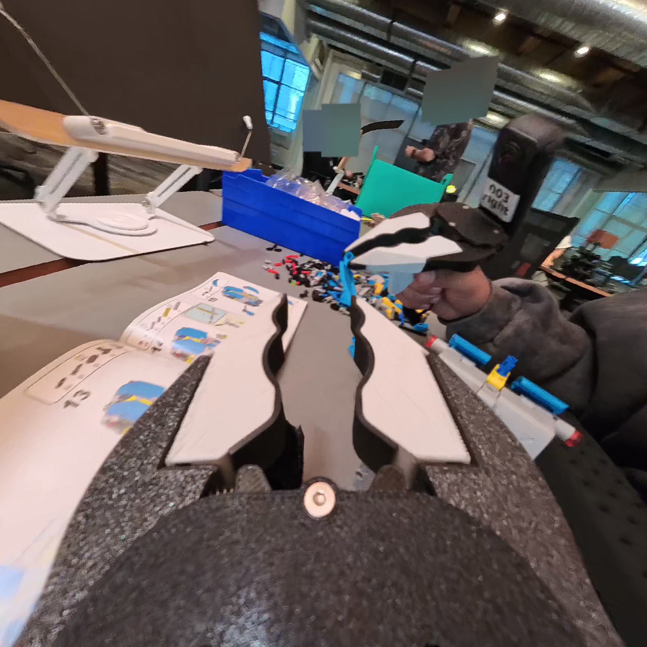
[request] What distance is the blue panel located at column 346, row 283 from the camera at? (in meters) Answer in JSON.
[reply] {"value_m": 0.235}
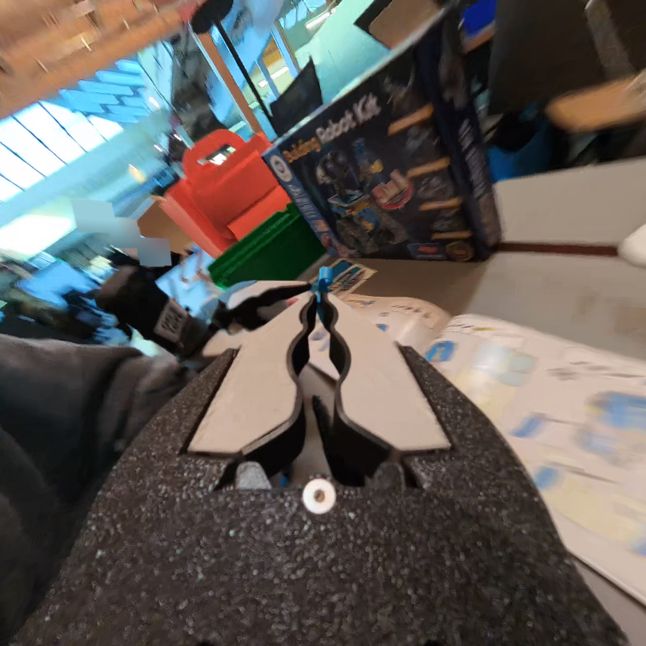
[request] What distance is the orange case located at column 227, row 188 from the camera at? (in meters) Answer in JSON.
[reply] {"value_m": 0.664}
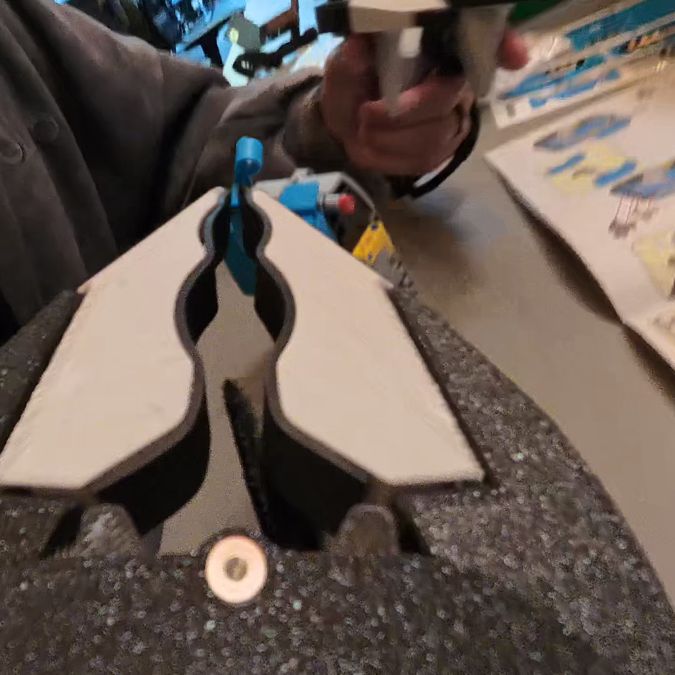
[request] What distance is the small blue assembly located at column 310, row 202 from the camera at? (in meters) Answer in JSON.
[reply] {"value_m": 0.214}
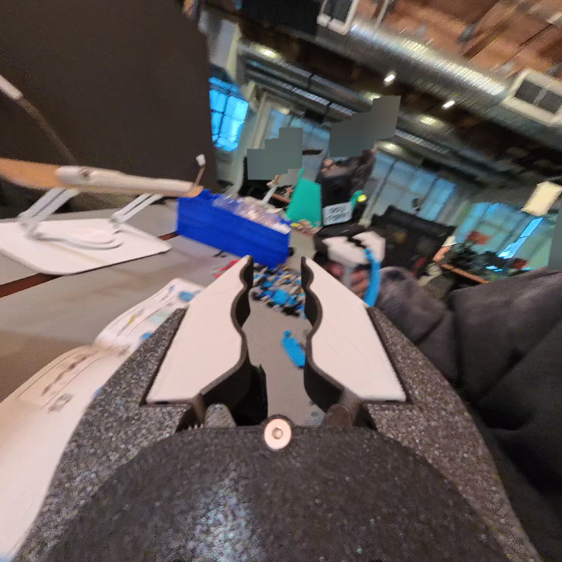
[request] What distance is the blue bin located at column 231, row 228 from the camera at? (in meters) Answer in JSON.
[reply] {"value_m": 0.566}
